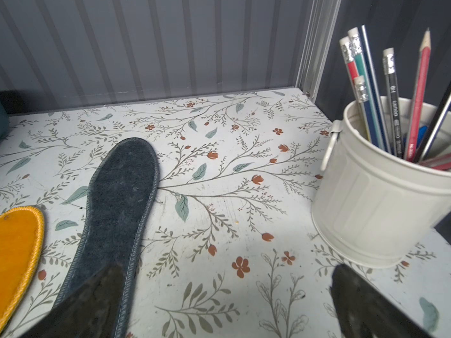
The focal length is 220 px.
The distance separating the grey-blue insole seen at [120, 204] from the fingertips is 19.0cm.
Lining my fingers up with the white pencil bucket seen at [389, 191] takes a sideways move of 11.2cm to the right.
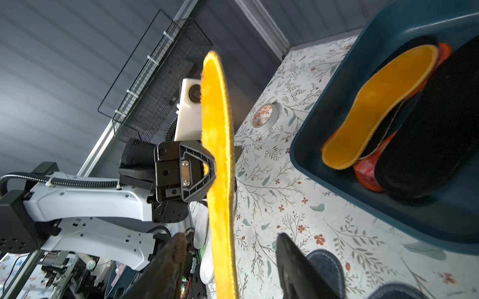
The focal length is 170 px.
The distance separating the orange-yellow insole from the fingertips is 31.4cm.
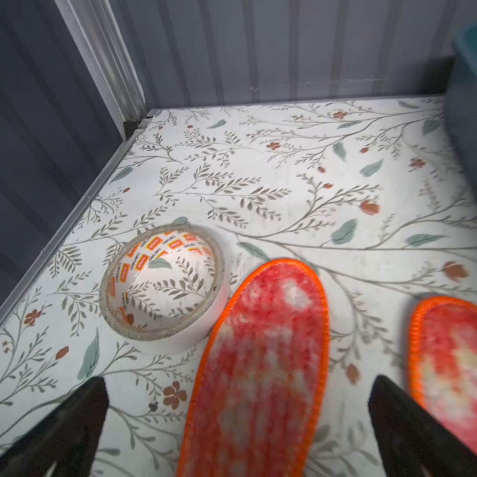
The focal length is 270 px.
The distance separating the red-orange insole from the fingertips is 7.4cm.
